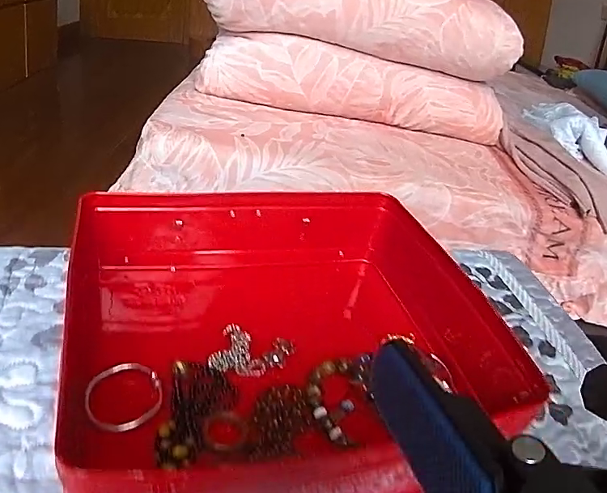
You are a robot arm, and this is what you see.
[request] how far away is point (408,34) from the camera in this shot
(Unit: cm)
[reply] 85.8
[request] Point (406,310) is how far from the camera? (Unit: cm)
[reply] 39.1
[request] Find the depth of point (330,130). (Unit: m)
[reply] 0.895
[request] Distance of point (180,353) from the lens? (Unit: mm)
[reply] 309
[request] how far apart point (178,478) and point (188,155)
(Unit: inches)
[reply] 25.5
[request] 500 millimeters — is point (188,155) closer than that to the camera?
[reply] no
